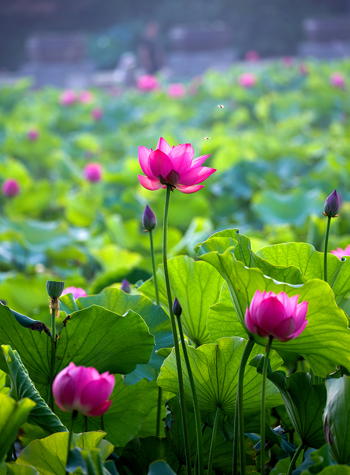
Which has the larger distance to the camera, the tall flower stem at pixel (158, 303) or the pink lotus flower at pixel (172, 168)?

the tall flower stem

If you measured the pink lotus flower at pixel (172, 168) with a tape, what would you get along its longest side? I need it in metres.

about 0.197 metres

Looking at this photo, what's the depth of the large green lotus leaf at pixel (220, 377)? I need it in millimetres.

about 1936 millimetres

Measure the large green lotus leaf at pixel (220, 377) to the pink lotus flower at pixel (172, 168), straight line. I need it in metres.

about 0.560 metres

